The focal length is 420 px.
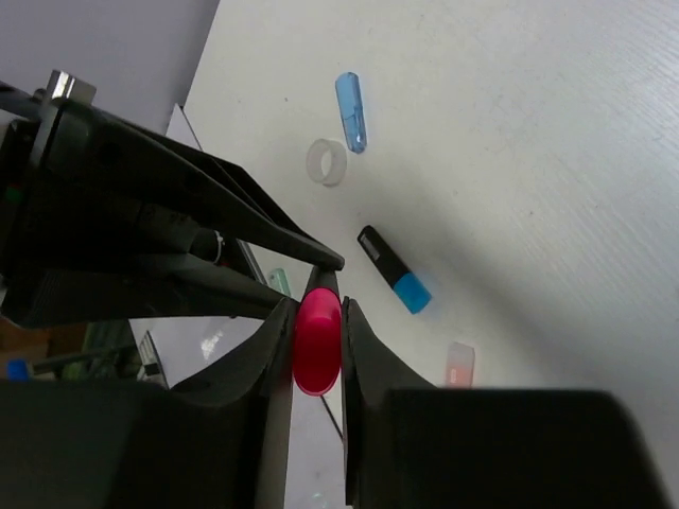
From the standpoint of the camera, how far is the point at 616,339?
0.290 m

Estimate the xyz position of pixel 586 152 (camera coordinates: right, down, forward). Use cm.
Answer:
(17.7, -7.8, 29.5)

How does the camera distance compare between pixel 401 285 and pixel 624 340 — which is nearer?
pixel 624 340

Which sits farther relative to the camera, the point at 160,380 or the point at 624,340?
the point at 160,380

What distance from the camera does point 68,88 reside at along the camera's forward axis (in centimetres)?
13.1

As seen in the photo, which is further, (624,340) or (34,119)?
(624,340)

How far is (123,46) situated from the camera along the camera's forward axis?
0.669 metres

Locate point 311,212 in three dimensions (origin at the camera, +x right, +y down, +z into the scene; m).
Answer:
(-0.036, -0.060, 0.522)

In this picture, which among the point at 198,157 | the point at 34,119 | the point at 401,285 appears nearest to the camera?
the point at 34,119

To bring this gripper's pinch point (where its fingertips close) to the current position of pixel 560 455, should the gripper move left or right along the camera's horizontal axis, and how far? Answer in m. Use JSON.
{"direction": "right", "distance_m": 0.023}

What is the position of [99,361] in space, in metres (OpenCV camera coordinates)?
(-1.840, 0.767, 3.147)

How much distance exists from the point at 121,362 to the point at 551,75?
3692mm

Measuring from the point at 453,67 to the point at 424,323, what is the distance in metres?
0.238

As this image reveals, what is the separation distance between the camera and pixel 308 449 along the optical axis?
56.2cm

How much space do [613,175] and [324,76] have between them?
329mm

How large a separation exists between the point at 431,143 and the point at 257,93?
12.32 inches

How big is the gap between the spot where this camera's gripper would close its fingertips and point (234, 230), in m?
0.051

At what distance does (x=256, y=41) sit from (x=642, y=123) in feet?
1.624

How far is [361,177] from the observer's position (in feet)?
1.495

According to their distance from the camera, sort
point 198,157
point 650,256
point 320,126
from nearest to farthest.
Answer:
point 198,157, point 650,256, point 320,126

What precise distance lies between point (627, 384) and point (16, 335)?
17.346 feet

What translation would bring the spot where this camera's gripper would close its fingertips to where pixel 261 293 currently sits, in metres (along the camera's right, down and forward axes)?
(-0.030, -0.001, 0.046)

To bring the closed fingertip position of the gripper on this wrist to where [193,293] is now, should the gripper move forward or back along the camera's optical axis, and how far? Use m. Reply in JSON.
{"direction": "forward", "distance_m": 0.020}

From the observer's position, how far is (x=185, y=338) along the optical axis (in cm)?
84.2

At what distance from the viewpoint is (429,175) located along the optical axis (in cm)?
39.3

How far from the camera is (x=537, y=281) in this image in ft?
1.074

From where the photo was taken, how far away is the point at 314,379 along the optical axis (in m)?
0.125
